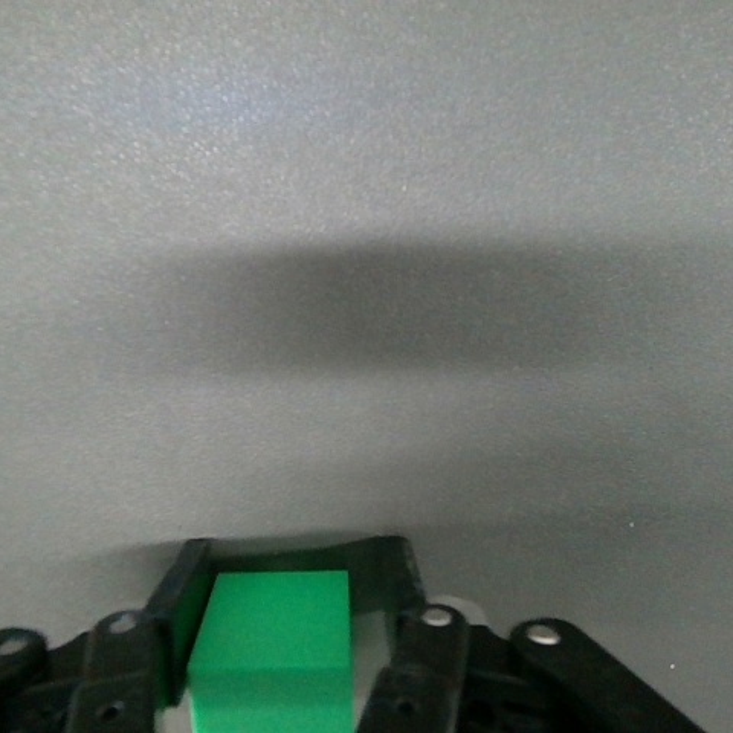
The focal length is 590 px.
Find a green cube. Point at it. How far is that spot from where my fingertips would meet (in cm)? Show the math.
Where the fingertips would meet: at (297, 596), depth ≈ 16.4 cm
Green cube: at (271, 660), depth ≈ 12.3 cm
Ahead = object depth − fingertip depth = 12.3 − 16.4 = -4.1 cm
Right of the fingertips ≈ -0.3 cm
Down from the fingertips ≈ -0.2 cm
Total distance = √(ahead² + right² + down²) = √((-4.1)² + (-0.3)² + (-0.2)²) = 4.1 cm
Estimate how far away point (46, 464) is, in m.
0.15
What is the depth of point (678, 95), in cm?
12.4
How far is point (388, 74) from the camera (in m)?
0.12
